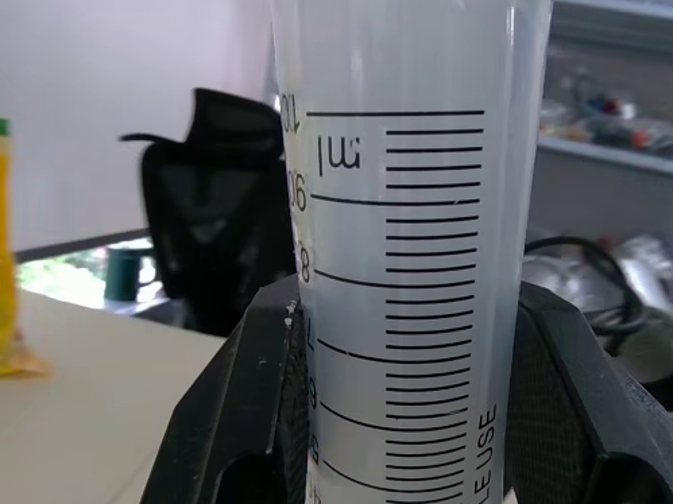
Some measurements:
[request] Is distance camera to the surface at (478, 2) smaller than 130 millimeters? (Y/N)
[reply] Y
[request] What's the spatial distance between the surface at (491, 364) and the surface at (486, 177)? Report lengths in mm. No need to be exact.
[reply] 28 millimeters
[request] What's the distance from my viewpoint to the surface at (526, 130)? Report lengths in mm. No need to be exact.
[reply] 68 millimeters
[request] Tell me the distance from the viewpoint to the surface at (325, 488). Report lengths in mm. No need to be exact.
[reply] 88 millimeters
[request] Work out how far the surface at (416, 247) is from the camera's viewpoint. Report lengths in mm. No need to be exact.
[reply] 68 millimeters
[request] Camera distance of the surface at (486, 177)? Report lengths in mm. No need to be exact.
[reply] 66 millimeters
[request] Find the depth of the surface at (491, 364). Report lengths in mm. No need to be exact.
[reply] 76 millimeters
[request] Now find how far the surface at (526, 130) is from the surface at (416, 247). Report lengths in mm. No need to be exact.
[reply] 21 millimeters
